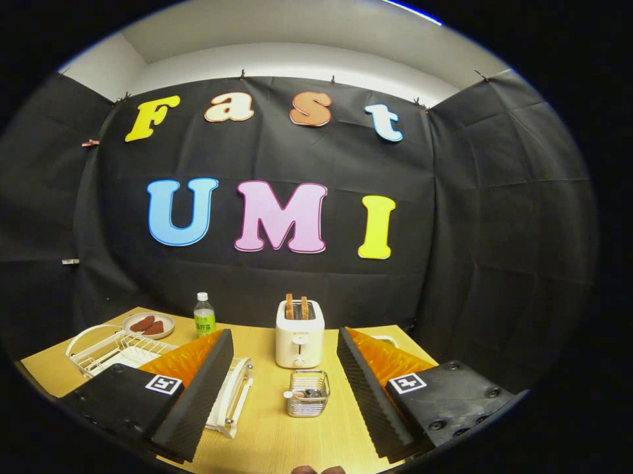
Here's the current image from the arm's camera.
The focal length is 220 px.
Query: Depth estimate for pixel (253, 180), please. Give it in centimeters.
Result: 76 cm
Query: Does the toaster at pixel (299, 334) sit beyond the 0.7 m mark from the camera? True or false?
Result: False
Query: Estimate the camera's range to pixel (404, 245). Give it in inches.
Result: 36 in
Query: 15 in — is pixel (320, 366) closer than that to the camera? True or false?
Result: False
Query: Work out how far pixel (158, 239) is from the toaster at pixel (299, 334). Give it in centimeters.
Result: 67 cm
